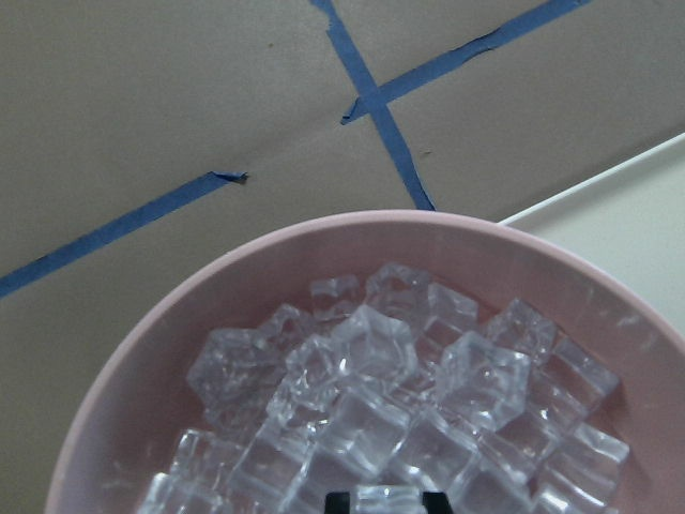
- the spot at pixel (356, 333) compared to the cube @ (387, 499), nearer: the cube @ (387, 499)
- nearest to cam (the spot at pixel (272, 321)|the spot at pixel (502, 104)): the spot at pixel (272, 321)
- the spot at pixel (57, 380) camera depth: 248 millimetres
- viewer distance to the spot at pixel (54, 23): 272 millimetres
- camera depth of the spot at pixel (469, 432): 172 millimetres
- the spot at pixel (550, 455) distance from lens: 173 millimetres
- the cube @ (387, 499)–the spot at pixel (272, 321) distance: 79 millimetres
